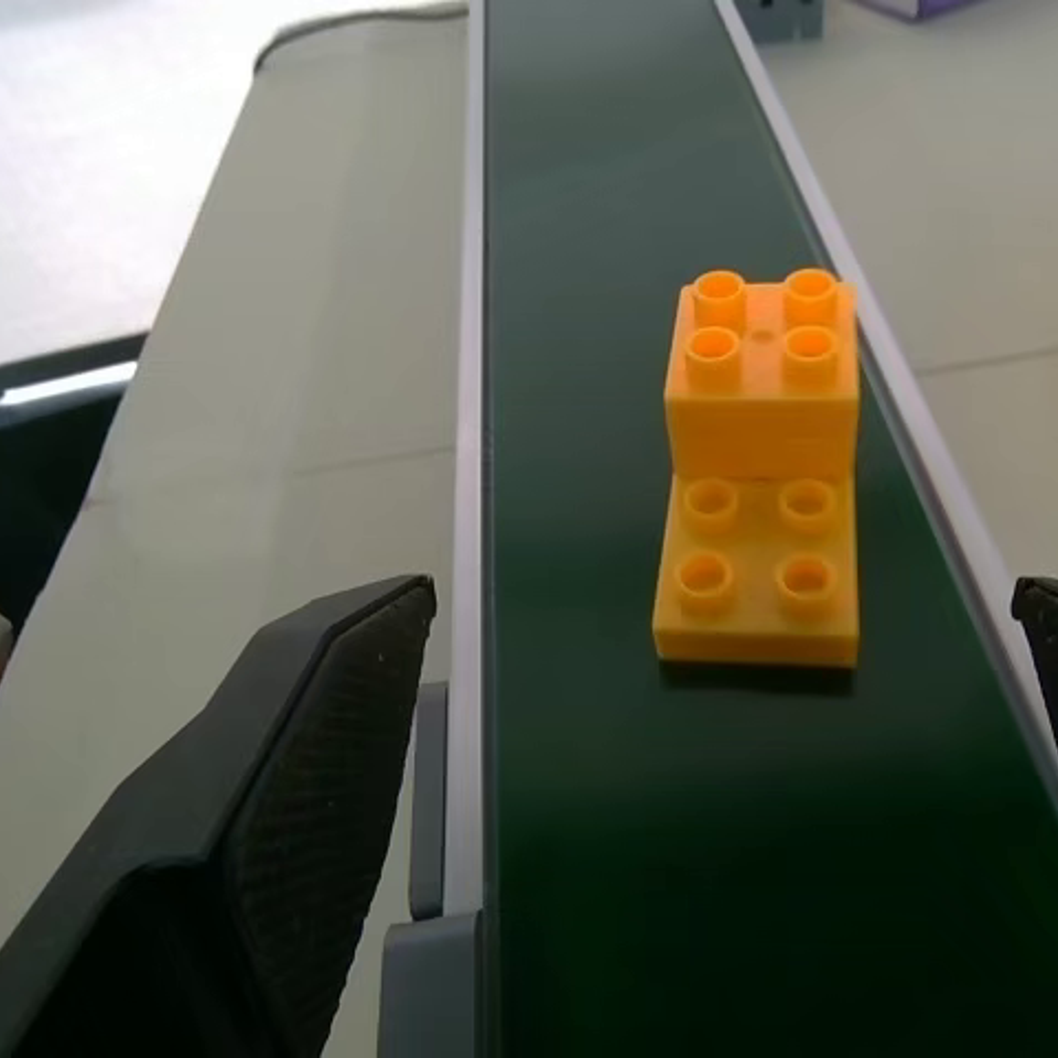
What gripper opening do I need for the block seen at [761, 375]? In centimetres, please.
2.8 cm
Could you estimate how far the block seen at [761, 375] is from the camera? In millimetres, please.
132 mm
